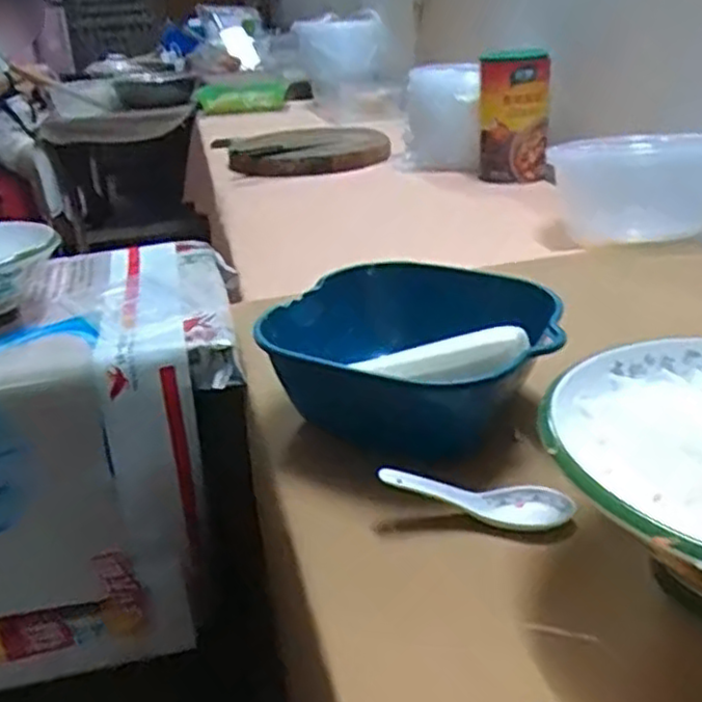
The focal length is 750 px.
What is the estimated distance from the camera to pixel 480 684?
0.374 meters

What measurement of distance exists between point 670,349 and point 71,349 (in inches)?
20.35

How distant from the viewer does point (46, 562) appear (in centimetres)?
74.0

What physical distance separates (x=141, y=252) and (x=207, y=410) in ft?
0.926

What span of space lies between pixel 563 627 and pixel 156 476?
17.88 inches

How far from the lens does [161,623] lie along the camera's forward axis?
77.8cm

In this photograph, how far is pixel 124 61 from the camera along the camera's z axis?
240.1 centimetres

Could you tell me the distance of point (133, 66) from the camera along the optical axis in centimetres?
247.5

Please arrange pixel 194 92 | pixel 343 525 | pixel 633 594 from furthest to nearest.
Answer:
pixel 194 92, pixel 343 525, pixel 633 594

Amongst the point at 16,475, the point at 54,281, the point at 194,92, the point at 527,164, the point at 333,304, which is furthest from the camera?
the point at 194,92

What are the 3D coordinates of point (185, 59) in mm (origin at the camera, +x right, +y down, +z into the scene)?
(-607, -1068, 2736)

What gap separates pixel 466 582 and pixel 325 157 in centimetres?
108.4

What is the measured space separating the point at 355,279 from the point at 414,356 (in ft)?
0.391

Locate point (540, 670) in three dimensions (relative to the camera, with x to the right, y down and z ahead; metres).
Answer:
(0.098, 0.165, 0.385)

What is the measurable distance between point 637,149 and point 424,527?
0.677 meters

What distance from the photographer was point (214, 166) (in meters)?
1.582

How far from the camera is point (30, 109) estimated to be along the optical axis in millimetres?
2266

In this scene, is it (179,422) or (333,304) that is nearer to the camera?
(333,304)

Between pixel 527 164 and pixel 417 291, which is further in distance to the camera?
pixel 527 164

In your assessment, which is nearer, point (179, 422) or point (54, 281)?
point (179, 422)

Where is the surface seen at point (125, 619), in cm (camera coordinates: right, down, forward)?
(-23.4, 27.8, 77.3)

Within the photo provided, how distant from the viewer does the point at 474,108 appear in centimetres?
133.0

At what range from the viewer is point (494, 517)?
0.487 m
